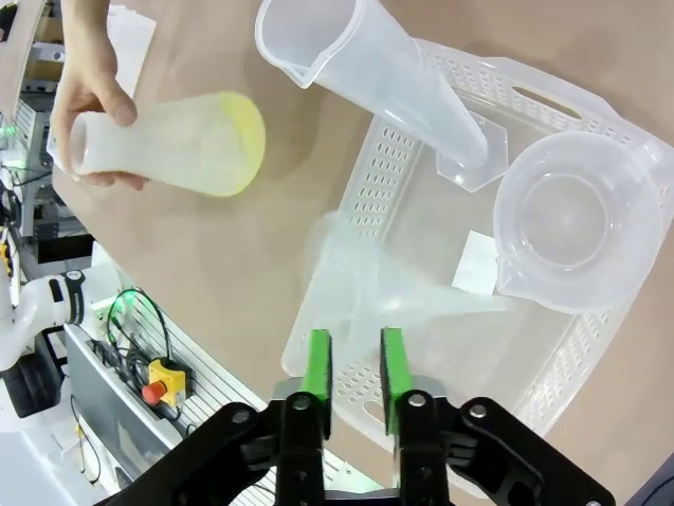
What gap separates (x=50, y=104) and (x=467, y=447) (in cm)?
214.2

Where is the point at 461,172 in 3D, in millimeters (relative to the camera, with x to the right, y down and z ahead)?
(106, -69, 309)

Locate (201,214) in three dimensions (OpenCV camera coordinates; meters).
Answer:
(-0.172, -0.049, 0.466)

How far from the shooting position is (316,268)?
379mm

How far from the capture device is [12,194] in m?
1.360

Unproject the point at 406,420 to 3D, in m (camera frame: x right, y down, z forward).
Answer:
(0.018, 0.044, 0.093)

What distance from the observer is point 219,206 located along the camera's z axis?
0.449 m

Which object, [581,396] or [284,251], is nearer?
[581,396]

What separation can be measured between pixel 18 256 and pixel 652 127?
2.161 m

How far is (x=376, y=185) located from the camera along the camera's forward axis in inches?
11.87

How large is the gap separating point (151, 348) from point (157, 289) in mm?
345

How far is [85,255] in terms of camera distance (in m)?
2.297

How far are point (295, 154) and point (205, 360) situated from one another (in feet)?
1.622

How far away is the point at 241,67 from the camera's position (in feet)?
1.358

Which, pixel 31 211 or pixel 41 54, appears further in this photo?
pixel 31 211

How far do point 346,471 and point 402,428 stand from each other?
559 mm

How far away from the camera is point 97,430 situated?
0.964 meters

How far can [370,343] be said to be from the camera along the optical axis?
0.366 meters

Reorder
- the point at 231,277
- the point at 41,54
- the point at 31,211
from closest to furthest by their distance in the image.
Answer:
the point at 231,277 < the point at 41,54 < the point at 31,211

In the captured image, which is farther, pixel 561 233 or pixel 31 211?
pixel 31 211

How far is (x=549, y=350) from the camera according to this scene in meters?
0.283

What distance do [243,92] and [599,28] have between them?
0.381 m

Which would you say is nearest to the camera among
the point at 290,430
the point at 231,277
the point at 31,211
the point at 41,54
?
the point at 290,430
